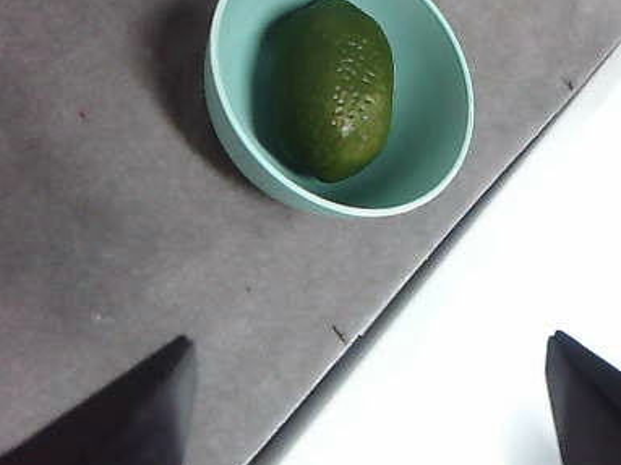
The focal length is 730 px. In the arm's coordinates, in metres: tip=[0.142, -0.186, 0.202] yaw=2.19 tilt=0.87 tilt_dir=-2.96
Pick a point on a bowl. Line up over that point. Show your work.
Bowl: at (235, 63)
Going straight down, the gripper lands at: (157, 433)
Error right in the picture ≈ 0.014 m
Error up in the picture ≈ 0.156 m
Picture right, in the arm's axes = (cos(yaw), sin(yaw)) = (cos(2.19), sin(2.19)) = (-0.580, 0.814)
Picture up, in the arm's axes = (-sin(yaw), cos(yaw)) = (-0.814, -0.580)
Move = error right × picture right + error up × picture up = 0.014 × (-0.580, 0.814) + 0.156 × (-0.814, -0.580) = (-0.135, -0.079) m
Goal = tip + move = (0.142, -0.186) + (-0.135, -0.079) = (0.007, -0.265) m
Length of the move = √((-0.135)² + (-0.079)²) = 0.156 m
Lined up already (within 0.02 m)? 0.156 ≥ 0.02, so no
